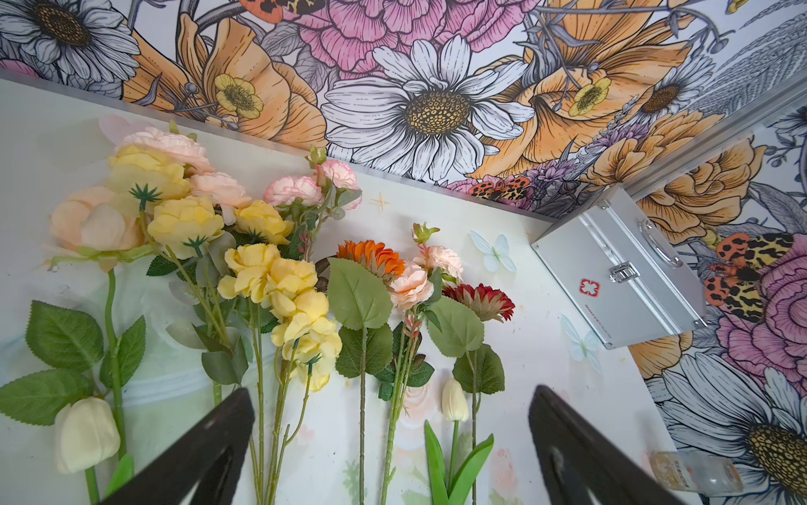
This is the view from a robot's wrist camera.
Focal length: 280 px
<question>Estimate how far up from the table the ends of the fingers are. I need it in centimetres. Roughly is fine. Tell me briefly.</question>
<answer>I'd estimate 24 centimeters.</answer>
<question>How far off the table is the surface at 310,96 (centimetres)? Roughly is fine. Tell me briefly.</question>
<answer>It's 8 centimeters up.</answer>
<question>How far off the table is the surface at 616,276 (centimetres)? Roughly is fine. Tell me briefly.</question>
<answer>Its height is 10 centimeters.</answer>
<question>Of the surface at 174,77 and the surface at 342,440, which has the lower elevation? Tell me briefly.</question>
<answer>It's the surface at 342,440.</answer>
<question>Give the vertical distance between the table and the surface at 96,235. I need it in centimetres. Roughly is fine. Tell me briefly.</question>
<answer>It's 5 centimeters up.</answer>
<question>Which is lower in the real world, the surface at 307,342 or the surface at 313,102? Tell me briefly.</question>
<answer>It's the surface at 307,342.</answer>
